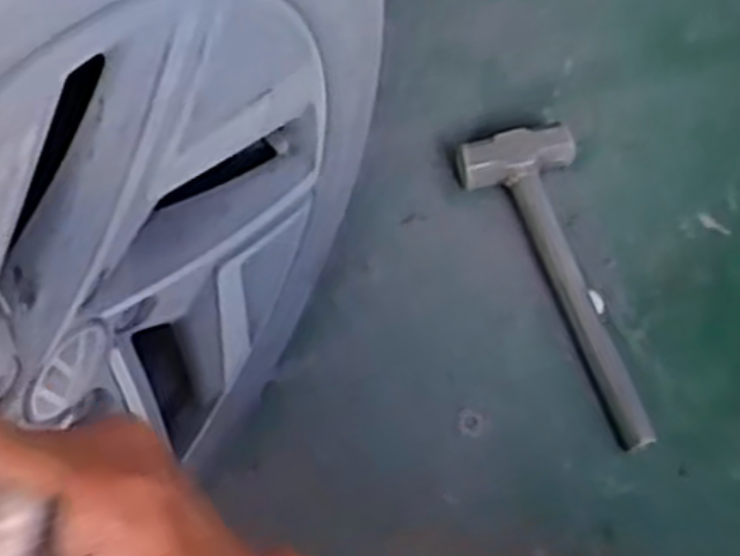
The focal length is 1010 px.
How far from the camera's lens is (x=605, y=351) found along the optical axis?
2.975 ft

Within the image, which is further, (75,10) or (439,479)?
(439,479)

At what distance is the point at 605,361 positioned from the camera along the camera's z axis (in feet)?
2.967

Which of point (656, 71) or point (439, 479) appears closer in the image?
point (439, 479)

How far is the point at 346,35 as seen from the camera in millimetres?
629

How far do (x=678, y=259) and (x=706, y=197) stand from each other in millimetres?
93

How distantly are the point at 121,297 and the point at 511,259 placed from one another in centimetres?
46.0

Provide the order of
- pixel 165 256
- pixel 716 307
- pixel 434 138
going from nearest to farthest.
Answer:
pixel 165 256 → pixel 716 307 → pixel 434 138

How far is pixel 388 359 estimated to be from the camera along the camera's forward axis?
0.910 meters

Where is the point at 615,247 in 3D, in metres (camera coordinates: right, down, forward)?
(0.230, -0.029, 0.943)

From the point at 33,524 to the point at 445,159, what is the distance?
89.4 centimetres

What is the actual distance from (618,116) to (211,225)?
0.522 m

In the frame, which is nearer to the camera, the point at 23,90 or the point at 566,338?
the point at 23,90

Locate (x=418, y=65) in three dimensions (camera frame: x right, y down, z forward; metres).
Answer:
(0.052, -0.228, 1.084)

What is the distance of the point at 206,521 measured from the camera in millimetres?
277

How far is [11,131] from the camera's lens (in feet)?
1.251

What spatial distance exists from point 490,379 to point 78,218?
50.8 cm

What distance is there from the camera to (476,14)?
3.552 ft

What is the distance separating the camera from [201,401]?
0.767m

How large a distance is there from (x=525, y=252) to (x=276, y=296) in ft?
0.916

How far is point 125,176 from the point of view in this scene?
488mm

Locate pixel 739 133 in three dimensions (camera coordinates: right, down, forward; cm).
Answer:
(35.7, -14.0, 97.2)

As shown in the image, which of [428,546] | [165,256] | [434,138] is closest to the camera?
[165,256]
